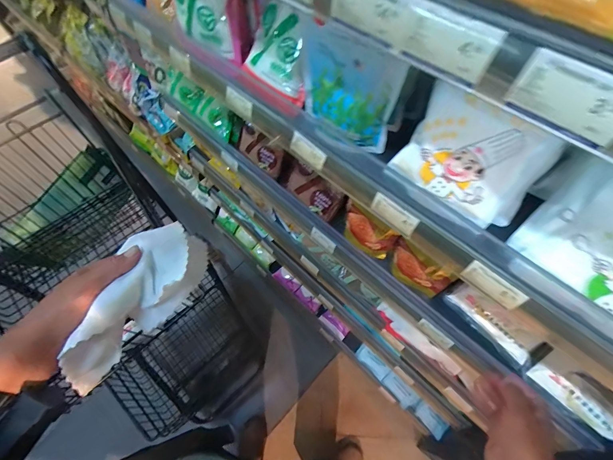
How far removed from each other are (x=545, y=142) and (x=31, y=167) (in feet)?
3.29

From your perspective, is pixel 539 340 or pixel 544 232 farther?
pixel 539 340

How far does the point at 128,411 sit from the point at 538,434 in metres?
0.91

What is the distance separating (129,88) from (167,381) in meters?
1.14

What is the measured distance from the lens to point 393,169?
397 mm

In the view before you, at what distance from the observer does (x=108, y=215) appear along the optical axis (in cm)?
90.4

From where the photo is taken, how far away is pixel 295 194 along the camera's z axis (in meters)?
0.68

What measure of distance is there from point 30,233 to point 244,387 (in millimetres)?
791

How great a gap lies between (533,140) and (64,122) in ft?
3.03

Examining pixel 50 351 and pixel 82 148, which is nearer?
pixel 50 351

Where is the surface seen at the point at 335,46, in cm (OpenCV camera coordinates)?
(3.3, -20.4, 34.5)

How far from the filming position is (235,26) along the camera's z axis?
0.48 metres

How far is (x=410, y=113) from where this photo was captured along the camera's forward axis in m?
0.43

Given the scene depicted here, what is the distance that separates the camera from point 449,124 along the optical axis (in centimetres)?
32.6

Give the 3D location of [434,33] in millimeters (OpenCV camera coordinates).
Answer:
(92, -140, 221)

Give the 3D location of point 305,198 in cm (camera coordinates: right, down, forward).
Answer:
(-0.3, -6.8, 66.4)

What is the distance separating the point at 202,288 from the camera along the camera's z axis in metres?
1.15

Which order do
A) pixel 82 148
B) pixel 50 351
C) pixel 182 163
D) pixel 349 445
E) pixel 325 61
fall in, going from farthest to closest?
pixel 182 163
pixel 349 445
pixel 82 148
pixel 325 61
pixel 50 351

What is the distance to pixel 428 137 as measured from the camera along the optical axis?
345 mm

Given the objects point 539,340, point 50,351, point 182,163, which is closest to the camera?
point 50,351

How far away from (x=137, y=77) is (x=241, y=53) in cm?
89.9

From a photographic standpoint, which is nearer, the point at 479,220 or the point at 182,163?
the point at 479,220

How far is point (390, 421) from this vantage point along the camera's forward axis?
1135mm
